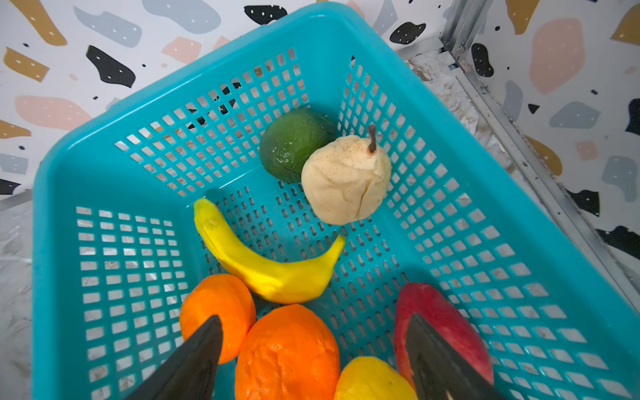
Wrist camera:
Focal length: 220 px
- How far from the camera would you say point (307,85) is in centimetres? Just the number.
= 21.4
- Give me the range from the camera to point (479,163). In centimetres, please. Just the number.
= 11.9
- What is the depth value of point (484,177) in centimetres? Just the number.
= 11.7
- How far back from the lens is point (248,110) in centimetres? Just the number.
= 21.4
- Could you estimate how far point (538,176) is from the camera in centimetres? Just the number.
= 23.2
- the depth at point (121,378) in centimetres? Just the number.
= 13.5
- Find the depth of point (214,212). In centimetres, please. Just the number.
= 21.3
